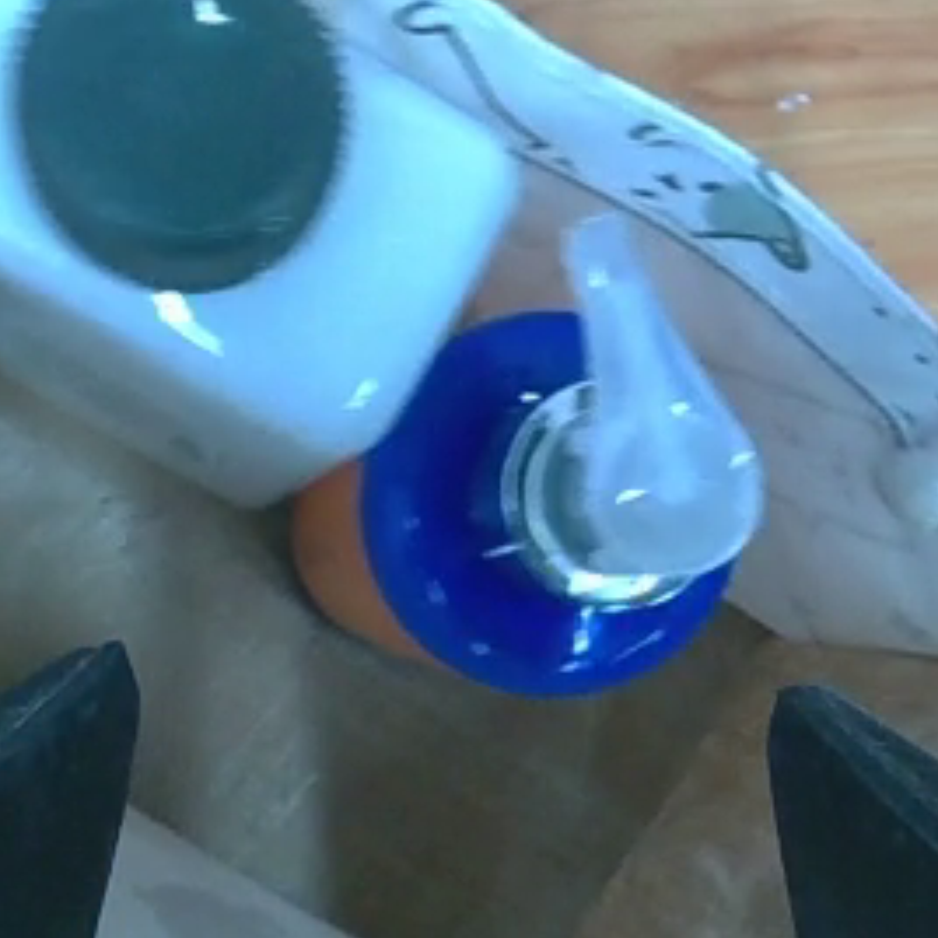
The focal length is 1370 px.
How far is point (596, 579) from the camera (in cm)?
15.7
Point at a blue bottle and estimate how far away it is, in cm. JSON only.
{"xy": [540, 537], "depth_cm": 16.0}
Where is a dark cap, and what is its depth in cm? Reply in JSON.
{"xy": [180, 117], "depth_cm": 13.9}
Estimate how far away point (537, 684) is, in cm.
18.8
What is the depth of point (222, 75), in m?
0.140
